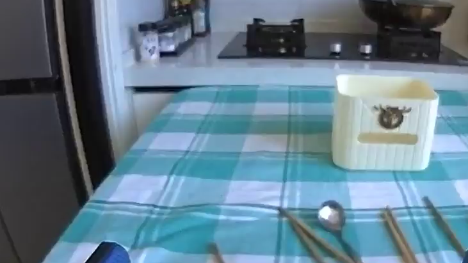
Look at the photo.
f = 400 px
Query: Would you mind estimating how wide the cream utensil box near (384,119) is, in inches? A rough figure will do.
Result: 6 inches
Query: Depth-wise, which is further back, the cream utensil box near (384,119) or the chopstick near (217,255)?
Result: the cream utensil box
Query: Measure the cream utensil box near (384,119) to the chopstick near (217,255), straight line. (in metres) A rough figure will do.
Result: 0.31 metres
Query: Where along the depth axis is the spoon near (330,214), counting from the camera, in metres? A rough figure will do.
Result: 0.48 metres
